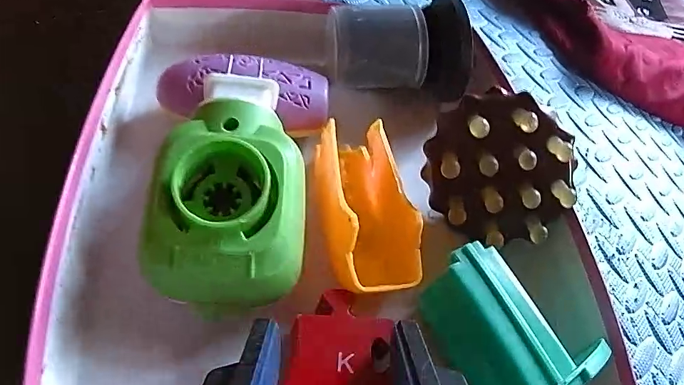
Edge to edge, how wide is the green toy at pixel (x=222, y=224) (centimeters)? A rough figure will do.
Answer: About 5 centimeters
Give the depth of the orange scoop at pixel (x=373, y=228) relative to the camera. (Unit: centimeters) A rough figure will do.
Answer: About 15 centimeters
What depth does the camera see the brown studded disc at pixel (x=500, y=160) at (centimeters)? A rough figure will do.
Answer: About 15 centimeters
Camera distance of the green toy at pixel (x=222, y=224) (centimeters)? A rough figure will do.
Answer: About 11 centimeters
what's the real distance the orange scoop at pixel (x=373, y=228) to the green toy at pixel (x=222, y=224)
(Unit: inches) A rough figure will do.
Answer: About 2 inches
